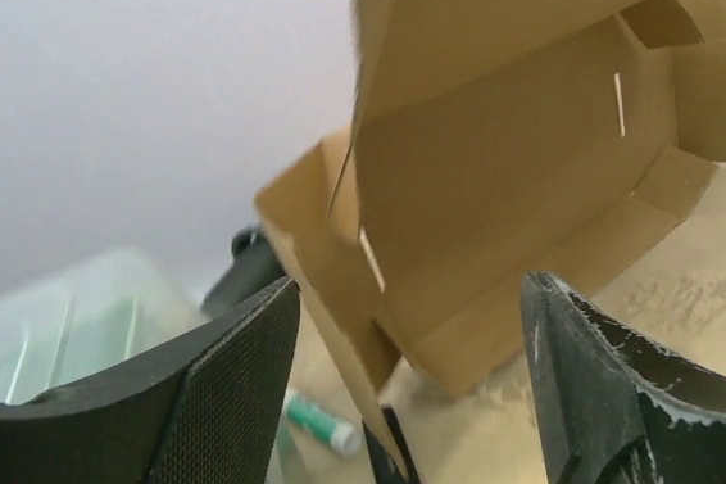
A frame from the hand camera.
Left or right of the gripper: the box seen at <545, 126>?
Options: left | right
right
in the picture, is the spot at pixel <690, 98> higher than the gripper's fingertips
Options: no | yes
yes
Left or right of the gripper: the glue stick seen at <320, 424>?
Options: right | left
left
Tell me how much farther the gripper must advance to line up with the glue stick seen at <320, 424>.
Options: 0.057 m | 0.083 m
0.057 m
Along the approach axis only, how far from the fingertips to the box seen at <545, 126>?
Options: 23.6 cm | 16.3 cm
23.6 cm
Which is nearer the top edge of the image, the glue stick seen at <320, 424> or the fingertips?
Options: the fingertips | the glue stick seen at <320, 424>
the fingertips
